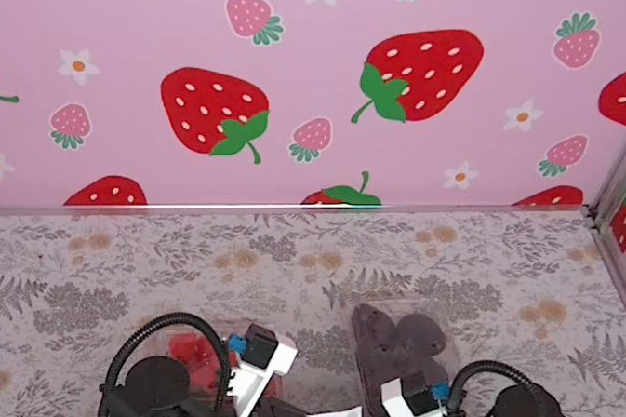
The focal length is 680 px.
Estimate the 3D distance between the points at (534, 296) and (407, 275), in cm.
20.8
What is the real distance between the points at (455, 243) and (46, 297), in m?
0.709
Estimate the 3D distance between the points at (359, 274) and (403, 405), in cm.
52.4
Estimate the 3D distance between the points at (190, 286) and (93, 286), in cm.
16.1
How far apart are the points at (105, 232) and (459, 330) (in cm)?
62.8
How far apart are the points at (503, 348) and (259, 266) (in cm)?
41.4
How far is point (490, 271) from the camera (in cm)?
115.8
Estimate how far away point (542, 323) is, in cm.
108.7
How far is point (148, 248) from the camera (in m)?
1.185
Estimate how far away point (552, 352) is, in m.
1.051
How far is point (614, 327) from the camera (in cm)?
108.0
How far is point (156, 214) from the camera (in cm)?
124.1
